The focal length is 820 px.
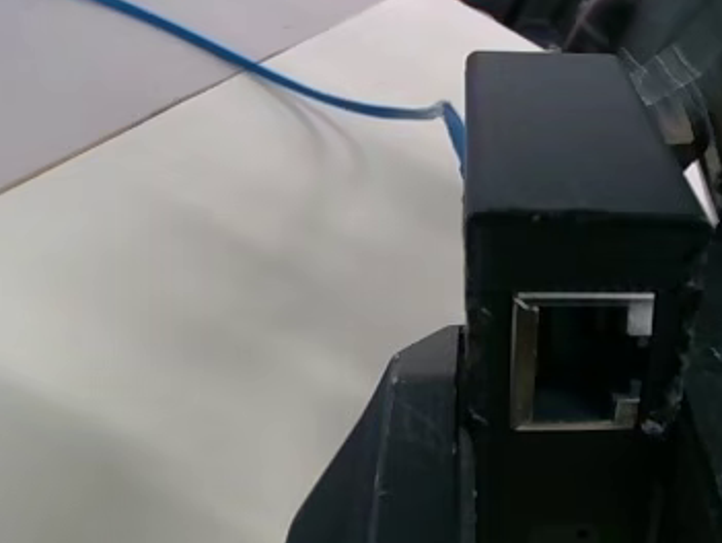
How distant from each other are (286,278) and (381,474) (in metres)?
0.223

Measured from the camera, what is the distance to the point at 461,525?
0.203 ft

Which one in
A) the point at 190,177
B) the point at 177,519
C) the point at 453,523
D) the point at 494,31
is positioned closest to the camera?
the point at 453,523

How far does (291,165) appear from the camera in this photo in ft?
1.155

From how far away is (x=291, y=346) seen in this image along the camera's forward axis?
0.856ft

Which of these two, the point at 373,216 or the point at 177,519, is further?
the point at 373,216

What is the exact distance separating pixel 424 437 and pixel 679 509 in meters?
0.024

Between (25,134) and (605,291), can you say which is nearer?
(605,291)

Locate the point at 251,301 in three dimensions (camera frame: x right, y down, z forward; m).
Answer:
(-0.035, 0.010, 0.272)

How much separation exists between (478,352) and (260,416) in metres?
0.172

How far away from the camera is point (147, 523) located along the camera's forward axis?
193mm

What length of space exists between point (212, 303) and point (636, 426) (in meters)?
0.207

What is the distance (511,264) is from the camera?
6.5 centimetres

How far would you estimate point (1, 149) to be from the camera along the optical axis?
0.286m

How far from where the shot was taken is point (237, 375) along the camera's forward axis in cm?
24.2

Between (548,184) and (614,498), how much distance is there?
0.098 feet

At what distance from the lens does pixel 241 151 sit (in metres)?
0.347

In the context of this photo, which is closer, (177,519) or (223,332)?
(177,519)

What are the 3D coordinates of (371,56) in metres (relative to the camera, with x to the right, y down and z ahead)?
(0.007, -0.128, 0.494)

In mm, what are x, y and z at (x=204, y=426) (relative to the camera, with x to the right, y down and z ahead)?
(-41, 42, 222)

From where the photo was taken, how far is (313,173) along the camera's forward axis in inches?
13.98

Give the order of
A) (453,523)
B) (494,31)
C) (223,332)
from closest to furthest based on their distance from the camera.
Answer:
(453,523) → (223,332) → (494,31)
